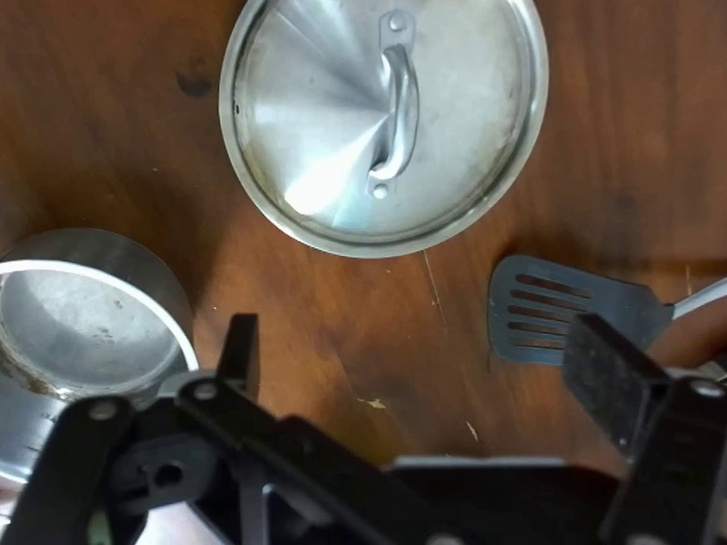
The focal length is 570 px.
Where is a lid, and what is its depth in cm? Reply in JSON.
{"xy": [310, 103], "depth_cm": 33.9}
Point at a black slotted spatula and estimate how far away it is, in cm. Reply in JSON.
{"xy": [527, 304], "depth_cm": 41.0}
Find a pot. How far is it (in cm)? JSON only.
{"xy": [140, 258], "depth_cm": 34.2}
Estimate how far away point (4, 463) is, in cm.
34.1
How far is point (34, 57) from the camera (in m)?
0.317
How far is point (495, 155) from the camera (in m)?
0.363
